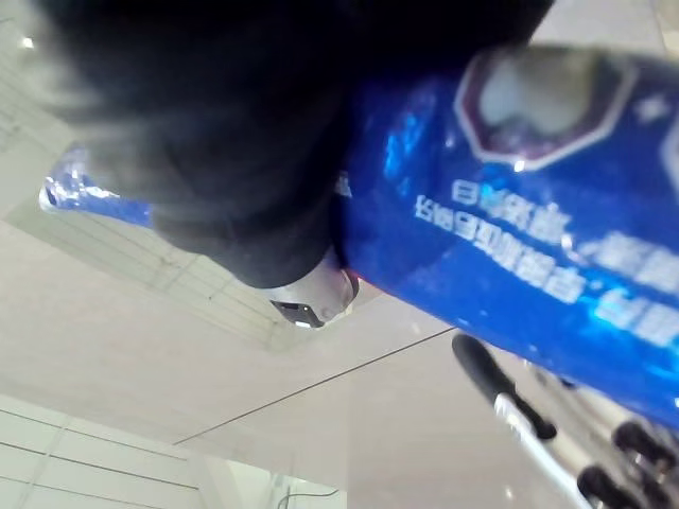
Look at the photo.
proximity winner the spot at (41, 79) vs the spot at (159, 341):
spot at (41, 79)
